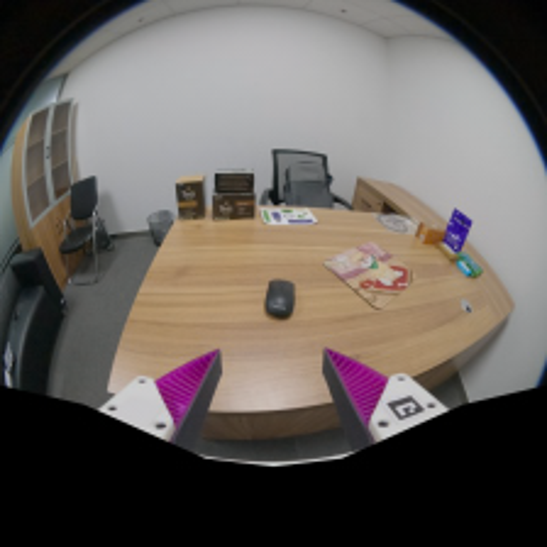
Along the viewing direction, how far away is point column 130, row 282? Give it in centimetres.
about 147.5 centimetres
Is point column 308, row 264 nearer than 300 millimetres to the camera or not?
no
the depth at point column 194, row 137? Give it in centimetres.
about 145.0 centimetres
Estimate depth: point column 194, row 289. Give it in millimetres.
about 461 millimetres
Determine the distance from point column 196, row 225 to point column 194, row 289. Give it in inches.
about 12.0 inches
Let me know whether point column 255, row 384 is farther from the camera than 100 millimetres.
yes
